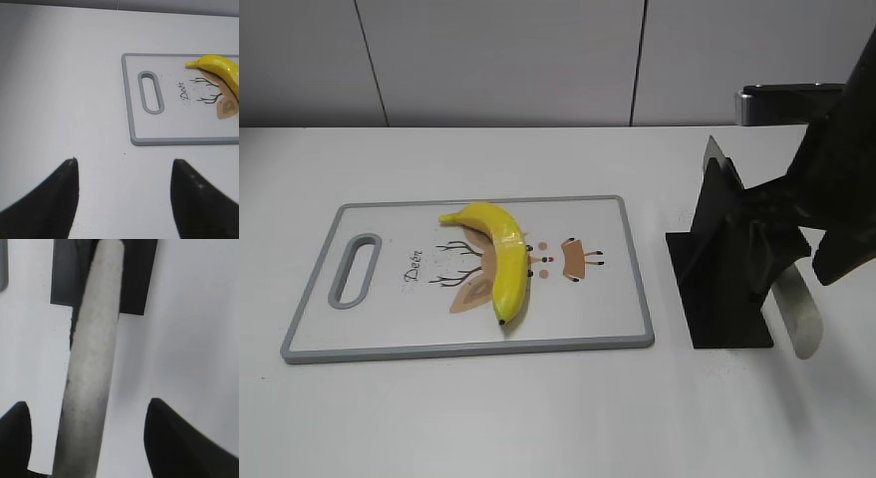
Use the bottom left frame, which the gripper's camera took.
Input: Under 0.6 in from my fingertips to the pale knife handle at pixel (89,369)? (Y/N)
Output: N
